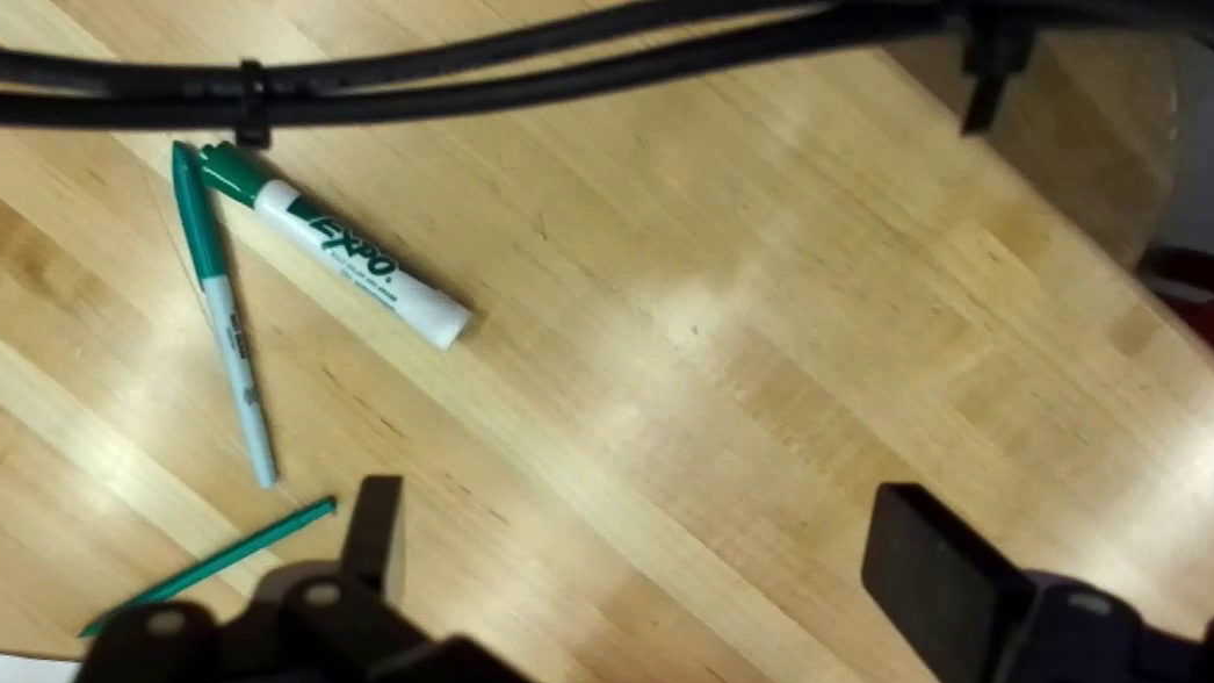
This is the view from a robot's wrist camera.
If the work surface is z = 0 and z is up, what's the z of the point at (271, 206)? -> 0.016 meters
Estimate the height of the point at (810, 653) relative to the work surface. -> 0.000 meters
